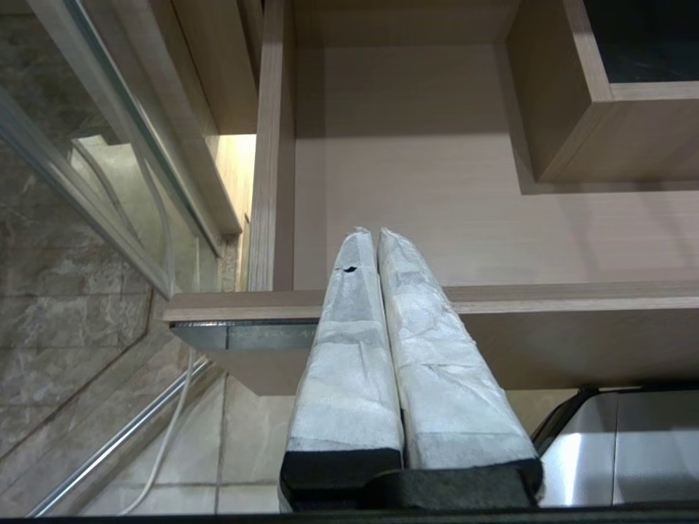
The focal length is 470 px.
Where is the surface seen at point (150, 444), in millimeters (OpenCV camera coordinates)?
(-244, 222, 550)

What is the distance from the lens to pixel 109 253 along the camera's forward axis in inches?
25.17

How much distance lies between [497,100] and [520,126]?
41 mm

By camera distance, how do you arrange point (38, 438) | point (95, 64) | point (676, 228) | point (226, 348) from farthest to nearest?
point (38, 438)
point (676, 228)
point (95, 64)
point (226, 348)

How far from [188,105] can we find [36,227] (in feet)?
1.277

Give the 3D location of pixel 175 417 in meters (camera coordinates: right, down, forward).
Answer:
(-0.213, 0.189, 0.551)

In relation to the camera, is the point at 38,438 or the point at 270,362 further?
the point at 38,438

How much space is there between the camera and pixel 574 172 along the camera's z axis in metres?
0.461

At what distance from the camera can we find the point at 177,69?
40.6 centimetres

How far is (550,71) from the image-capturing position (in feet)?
1.427

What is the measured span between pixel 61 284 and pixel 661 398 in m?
0.712

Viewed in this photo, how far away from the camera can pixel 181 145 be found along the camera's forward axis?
479mm

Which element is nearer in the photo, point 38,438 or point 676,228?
point 676,228

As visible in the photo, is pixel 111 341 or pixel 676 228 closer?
pixel 676 228

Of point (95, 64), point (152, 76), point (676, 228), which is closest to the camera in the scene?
point (95, 64)

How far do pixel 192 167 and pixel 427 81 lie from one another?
0.281 meters

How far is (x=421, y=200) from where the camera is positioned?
0.461m

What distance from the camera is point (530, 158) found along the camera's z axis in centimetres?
48.6

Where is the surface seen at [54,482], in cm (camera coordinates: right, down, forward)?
(-34.4, 25.7, 51.8)

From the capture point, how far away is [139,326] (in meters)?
0.604

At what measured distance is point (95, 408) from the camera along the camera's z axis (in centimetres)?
55.4

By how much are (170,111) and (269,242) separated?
0.731 ft

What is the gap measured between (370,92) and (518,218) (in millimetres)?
214
